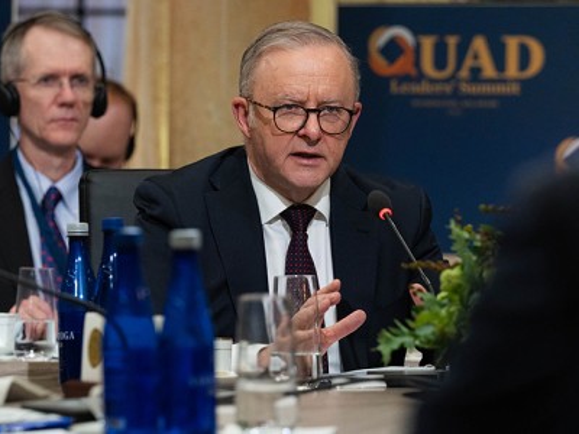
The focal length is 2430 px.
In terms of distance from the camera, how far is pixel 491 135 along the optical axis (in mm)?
9512

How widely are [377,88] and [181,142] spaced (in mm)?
2298

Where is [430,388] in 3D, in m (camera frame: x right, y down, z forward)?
(0.27, 0.33, 4.68)

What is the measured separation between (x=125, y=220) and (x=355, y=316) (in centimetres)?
165

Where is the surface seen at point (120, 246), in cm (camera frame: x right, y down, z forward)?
(-23, 4, 333)

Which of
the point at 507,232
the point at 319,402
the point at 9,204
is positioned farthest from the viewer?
the point at 9,204

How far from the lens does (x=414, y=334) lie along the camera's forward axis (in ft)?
13.6

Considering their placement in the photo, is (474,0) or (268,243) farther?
(474,0)

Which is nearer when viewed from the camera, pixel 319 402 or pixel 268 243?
pixel 319 402

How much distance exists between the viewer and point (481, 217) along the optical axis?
948cm

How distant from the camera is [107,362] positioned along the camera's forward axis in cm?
332

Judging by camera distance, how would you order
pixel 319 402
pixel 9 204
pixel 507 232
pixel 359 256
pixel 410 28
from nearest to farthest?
pixel 507 232 → pixel 319 402 → pixel 359 256 → pixel 9 204 → pixel 410 28

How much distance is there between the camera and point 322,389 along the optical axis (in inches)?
185

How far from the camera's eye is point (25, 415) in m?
3.92

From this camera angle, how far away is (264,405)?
11.4ft

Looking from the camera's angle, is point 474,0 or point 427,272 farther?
point 474,0

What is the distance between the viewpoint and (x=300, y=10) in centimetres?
1142

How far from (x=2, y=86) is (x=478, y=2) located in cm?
212

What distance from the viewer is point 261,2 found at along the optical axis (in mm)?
11561

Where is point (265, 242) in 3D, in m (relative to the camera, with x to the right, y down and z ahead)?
(-0.06, 0.07, 6.34)

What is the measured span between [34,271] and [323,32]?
5.31 ft

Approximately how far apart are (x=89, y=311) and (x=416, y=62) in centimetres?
513

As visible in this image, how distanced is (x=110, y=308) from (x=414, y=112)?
6.26 metres
